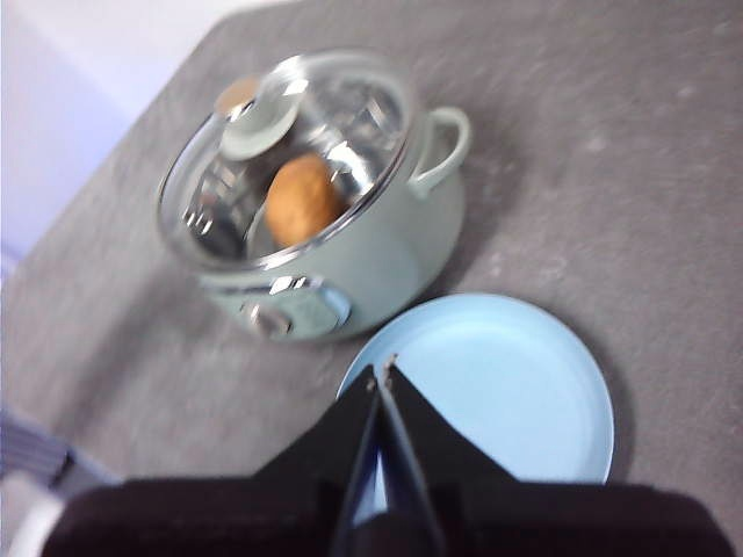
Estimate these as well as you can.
How far does the lid @ x=339, y=105 extend at its longest?
1: 40.3 cm 2: 72.0 cm 3: 12.7 cm 4: 22.6 cm
-> 4
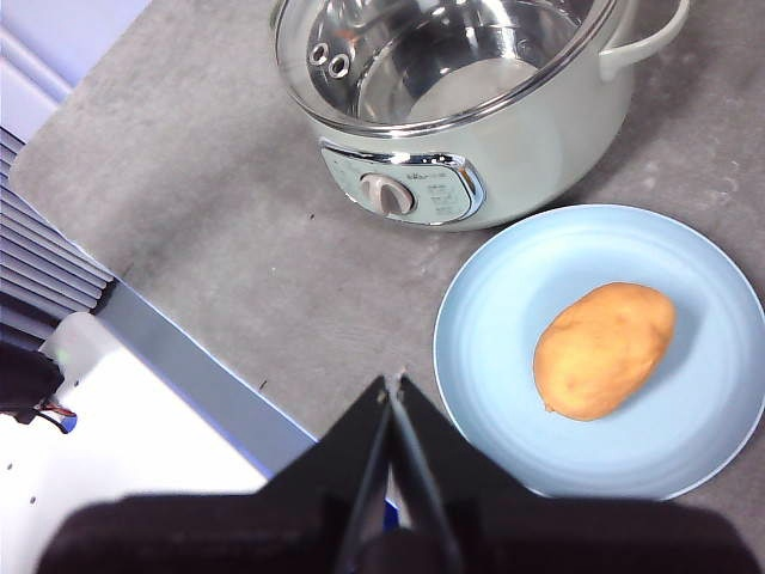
How far does the potato extend at its longest?
1: 4.5 cm 2: 9.3 cm
-> 2
